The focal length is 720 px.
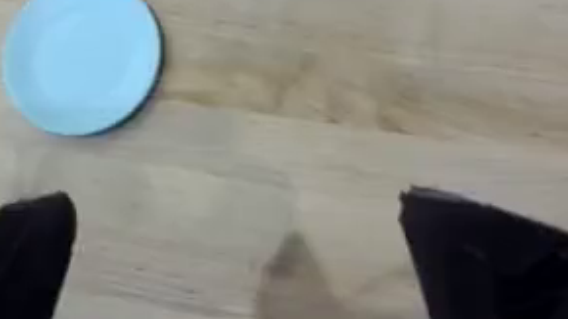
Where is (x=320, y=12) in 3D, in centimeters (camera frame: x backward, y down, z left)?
(-48.5, -9.9, -2.4)

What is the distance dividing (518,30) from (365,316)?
20.7 centimetres

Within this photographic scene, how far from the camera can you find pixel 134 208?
473 mm

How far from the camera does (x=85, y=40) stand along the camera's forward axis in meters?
0.493

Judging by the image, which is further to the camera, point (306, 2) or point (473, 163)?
point (306, 2)

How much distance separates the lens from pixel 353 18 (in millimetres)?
482

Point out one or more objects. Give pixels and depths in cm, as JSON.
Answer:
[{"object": "blue plate", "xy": [81, 53], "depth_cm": 49.2}]

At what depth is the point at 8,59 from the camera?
493 millimetres

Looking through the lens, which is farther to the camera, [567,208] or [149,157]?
[149,157]

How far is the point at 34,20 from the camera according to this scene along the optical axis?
0.498 meters

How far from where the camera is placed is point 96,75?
48.8cm

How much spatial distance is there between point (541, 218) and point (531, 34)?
11.8 cm

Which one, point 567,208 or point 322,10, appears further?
point 322,10

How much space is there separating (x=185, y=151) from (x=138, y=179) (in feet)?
0.121

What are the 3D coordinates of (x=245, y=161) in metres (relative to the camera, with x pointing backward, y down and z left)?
(-0.472, 0.001, 0.026)

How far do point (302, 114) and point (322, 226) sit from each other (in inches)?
2.93

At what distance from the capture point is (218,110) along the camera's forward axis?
0.480m

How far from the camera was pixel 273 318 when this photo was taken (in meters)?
0.452
